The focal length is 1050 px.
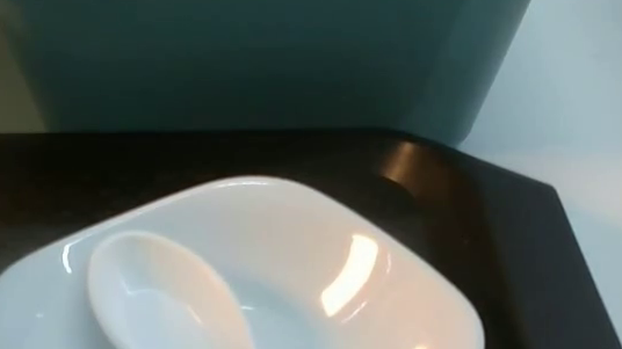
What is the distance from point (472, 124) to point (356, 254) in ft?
0.528

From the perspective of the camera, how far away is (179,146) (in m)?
0.396

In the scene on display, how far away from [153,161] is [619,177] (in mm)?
180

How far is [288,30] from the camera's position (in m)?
0.364

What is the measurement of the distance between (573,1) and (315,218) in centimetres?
28.6

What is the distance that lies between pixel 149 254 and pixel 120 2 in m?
0.098

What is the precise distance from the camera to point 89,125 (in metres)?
0.401

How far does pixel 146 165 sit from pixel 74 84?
0.128 ft

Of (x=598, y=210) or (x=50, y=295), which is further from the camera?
(x=598, y=210)

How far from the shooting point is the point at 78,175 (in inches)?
15.18

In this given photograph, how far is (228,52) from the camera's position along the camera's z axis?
0.371 m

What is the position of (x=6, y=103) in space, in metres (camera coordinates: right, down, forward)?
(-0.126, -0.029, 0.434)

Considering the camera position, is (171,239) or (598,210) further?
(598,210)

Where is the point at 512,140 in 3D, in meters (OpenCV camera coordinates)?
(0.082, -0.013, 0.439)

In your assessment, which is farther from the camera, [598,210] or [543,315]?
[598,210]

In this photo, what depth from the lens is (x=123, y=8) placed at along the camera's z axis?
1.159 feet

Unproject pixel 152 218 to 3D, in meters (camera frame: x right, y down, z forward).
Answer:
(-0.047, 0.013, 0.312)

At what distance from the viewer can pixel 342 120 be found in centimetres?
40.4

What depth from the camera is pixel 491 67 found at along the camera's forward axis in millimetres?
392

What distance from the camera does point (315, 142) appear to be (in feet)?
1.298

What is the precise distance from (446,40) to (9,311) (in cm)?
18.1
